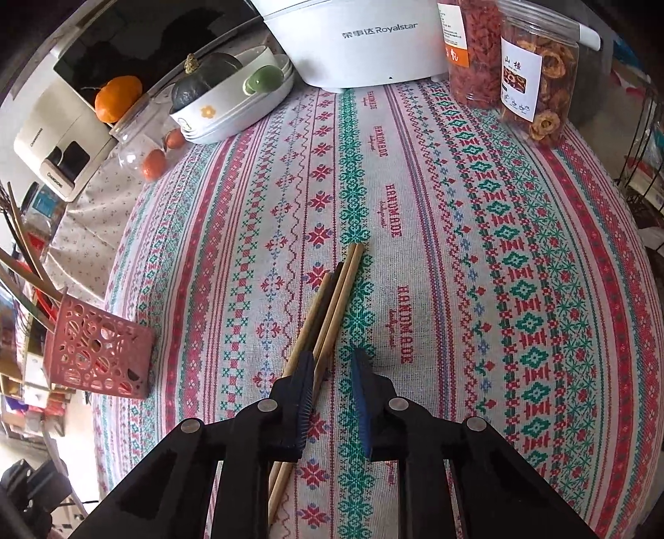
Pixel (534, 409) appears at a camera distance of 0.09 m.
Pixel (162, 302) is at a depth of 0.20 m.
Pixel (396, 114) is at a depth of 0.18 m.
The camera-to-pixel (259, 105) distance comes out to 0.22 m.
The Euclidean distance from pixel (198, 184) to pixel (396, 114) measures 0.22 m.
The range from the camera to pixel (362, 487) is 0.10 m.
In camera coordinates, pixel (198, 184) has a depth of 0.24 m.
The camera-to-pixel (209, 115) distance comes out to 0.21 m.
